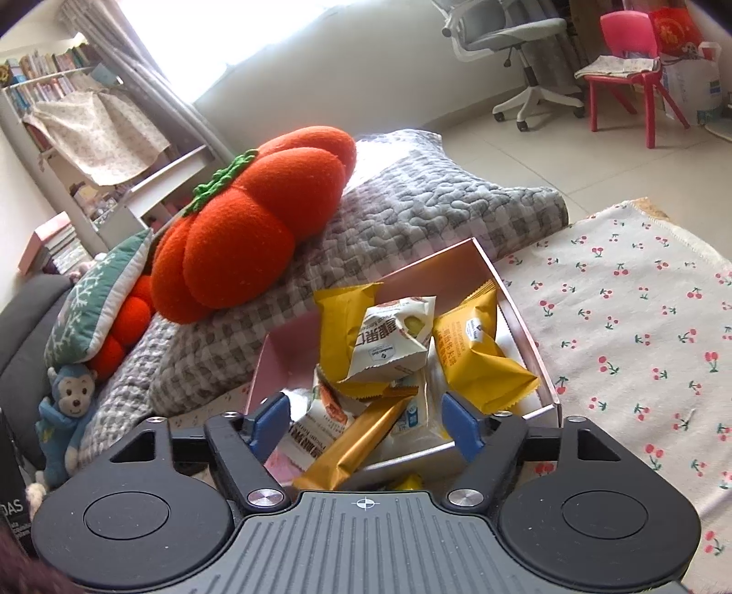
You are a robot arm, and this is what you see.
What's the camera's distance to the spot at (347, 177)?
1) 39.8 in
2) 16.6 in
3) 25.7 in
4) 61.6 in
2
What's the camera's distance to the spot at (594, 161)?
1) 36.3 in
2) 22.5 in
1
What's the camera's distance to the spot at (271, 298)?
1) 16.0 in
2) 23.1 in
1
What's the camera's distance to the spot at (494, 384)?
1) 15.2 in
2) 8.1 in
2
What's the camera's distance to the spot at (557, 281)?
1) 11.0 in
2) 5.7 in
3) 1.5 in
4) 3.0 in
1
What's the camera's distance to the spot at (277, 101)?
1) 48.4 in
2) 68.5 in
2
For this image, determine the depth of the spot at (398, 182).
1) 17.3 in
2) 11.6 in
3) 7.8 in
1
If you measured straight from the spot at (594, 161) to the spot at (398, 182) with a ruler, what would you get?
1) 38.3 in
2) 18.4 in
1
